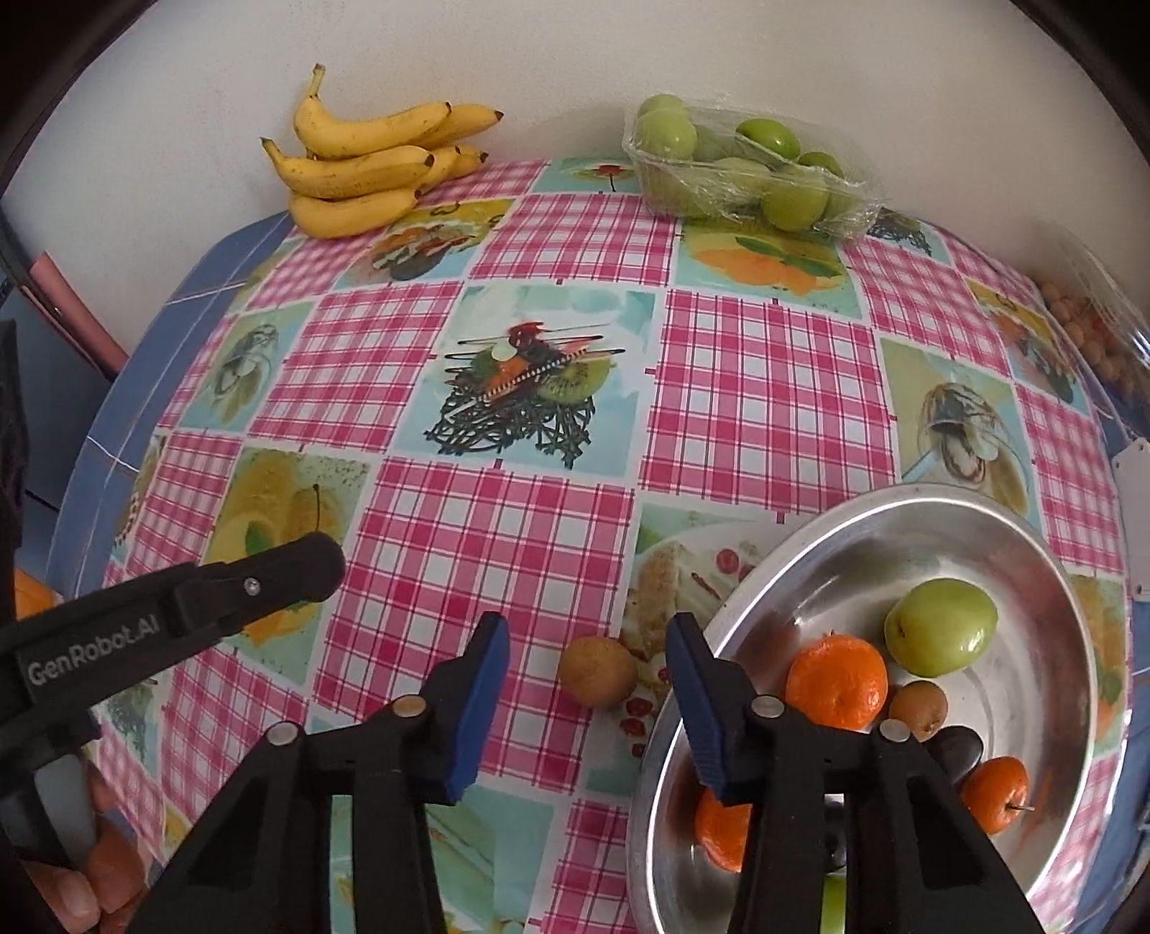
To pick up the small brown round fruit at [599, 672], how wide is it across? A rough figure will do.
Roughly 3cm.
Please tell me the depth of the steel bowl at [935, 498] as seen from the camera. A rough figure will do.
Roughly 13cm.
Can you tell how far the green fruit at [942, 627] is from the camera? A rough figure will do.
Roughly 11cm.
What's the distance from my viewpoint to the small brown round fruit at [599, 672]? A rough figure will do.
Roughly 13cm.
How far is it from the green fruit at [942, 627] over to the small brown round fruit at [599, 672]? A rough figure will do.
Roughly 13cm.
